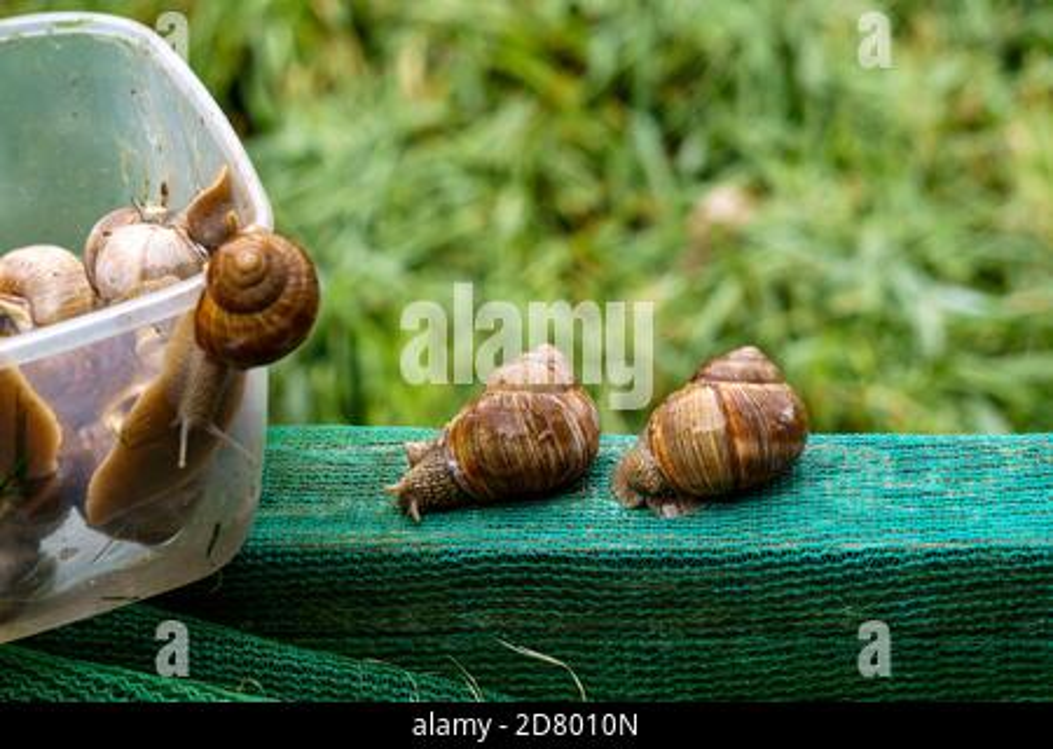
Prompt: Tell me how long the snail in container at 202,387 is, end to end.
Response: 7.8cm.

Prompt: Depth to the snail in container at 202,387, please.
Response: 66.3cm.

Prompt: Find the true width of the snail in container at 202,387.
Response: 2.9cm.

